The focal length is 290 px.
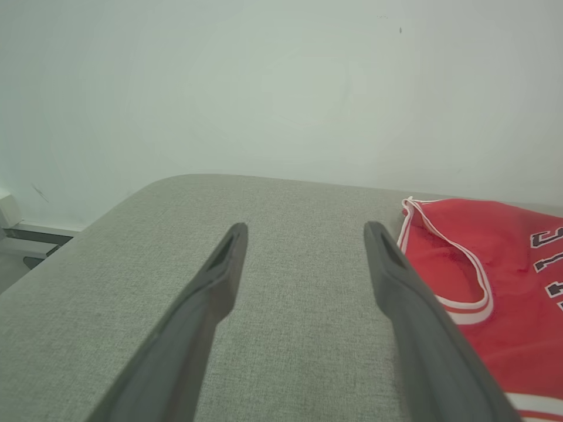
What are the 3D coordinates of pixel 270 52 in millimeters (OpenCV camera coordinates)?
(-21, -298, 545)

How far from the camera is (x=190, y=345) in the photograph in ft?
0.22

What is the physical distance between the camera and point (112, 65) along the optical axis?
59.9 cm

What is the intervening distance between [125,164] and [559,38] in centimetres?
91.0

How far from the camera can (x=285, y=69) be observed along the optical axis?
553mm

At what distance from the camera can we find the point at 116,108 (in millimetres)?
637

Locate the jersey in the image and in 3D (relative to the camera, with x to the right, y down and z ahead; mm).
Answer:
[543,305], at (230, 83, 224)

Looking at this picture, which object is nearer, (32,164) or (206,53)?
(206,53)

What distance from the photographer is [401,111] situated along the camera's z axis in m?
0.55

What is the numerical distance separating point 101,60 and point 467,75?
0.72 meters

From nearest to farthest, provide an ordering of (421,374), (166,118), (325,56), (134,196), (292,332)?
(421,374) → (292,332) → (134,196) → (325,56) → (166,118)

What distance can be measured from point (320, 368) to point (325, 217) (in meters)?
0.20

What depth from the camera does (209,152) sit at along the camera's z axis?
2.121 ft

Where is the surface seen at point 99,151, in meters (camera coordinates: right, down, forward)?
(-0.421, -0.138, 0.689)

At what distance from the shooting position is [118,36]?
22.62 inches

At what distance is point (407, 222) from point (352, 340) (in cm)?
15.0

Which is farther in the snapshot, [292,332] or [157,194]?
[157,194]

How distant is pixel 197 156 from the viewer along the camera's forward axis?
655 mm
